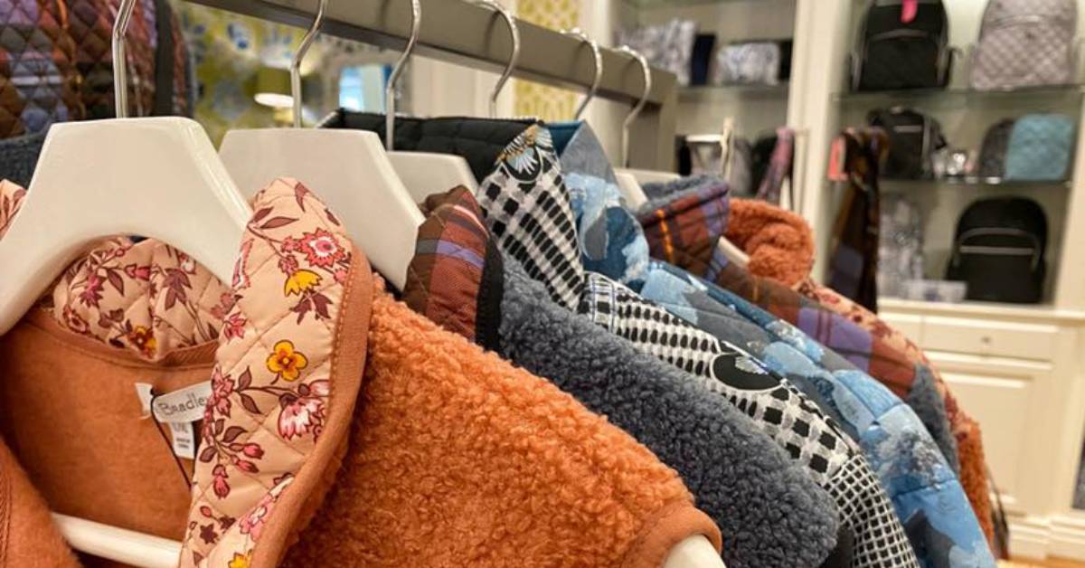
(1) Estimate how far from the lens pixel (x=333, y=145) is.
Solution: Around 96.4 cm.
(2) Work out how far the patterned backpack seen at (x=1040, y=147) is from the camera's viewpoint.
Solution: Around 311.0 cm.
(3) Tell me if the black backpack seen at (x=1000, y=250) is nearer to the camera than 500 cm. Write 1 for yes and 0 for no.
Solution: 1
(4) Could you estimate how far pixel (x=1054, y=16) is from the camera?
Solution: Around 298.2 cm.
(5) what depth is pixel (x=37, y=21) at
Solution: Around 123.3 cm.
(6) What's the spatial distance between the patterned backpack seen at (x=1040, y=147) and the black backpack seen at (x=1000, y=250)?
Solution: Around 36.6 cm.
